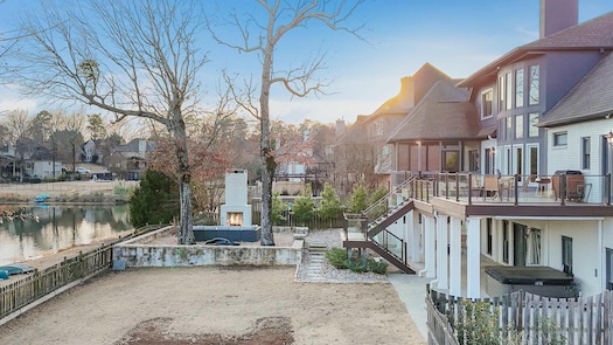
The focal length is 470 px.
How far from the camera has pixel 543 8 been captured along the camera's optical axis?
66.0ft

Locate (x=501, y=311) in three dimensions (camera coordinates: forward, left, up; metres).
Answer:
(9.18, -3.73, -2.67)

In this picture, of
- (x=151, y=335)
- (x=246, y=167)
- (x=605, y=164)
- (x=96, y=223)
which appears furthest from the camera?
(x=246, y=167)

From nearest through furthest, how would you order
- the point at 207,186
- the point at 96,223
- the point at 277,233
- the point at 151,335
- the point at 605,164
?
the point at 151,335 < the point at 605,164 < the point at 277,233 < the point at 207,186 < the point at 96,223

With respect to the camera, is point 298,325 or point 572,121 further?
point 572,121

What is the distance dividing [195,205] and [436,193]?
20463mm

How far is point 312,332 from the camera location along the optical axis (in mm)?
11281

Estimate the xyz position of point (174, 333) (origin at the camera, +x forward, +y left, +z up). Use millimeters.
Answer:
(11332, 3248, -3964)

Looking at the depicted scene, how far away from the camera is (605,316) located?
9404 millimetres

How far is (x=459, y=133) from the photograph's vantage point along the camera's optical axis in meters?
22.9

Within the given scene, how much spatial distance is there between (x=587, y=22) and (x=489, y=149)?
647 centimetres

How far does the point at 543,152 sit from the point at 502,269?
487 centimetres

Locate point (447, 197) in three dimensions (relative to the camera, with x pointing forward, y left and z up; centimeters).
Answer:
(1525, -451, -79)

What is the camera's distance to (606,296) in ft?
31.0

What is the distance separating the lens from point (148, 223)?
29.5 m

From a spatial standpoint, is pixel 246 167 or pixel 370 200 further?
pixel 246 167

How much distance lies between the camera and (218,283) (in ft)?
55.3

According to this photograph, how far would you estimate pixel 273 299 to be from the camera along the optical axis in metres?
14.4

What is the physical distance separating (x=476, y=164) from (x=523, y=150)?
19.5ft

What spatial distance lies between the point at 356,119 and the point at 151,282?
42209 millimetres

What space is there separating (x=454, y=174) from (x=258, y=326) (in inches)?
304

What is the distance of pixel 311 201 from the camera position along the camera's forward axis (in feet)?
100

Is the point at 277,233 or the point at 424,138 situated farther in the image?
the point at 277,233
